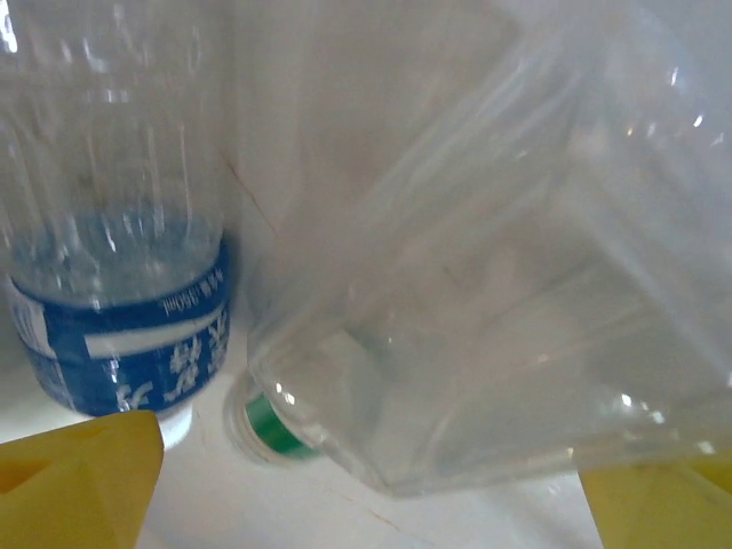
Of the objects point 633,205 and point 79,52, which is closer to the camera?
point 633,205

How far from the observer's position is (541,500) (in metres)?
0.152

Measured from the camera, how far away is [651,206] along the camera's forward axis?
9.7cm

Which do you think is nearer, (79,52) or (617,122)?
(617,122)

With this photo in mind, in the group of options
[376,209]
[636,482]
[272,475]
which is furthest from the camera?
[272,475]

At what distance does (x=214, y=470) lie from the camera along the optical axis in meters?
0.256

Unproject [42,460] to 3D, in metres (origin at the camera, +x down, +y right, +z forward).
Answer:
(0.030, -0.051, 0.071)

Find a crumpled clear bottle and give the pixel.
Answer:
(480, 321)

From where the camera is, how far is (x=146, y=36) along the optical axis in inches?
5.26

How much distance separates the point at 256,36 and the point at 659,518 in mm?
136

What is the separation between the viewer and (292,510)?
0.235m

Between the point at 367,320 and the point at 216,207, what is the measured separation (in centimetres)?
6.1

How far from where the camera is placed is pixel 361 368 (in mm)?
160

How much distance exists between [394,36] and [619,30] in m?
0.047

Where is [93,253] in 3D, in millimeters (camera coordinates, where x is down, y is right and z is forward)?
(-5, -70, 115)

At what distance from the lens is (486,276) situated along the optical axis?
0.122 metres

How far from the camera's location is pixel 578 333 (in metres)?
0.118

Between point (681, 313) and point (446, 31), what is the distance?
0.085 meters
